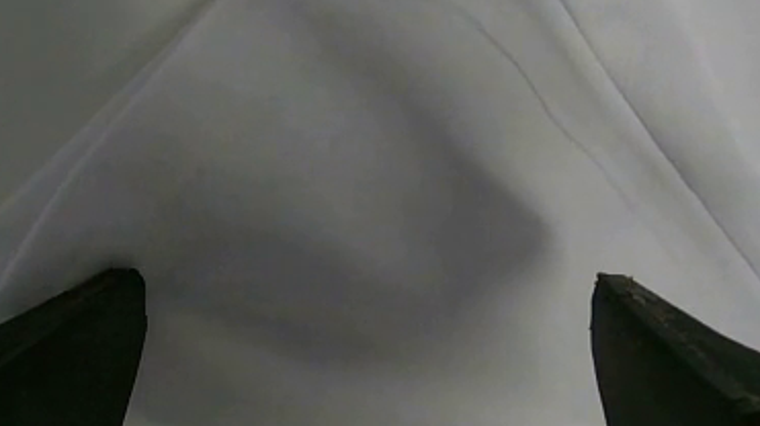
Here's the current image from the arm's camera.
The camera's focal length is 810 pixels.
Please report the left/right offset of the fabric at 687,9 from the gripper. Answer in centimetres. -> Right 6.1 cm.
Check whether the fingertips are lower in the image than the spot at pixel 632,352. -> No.
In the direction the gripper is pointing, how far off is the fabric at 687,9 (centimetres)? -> 4.3 cm.
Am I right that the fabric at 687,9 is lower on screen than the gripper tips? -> No.
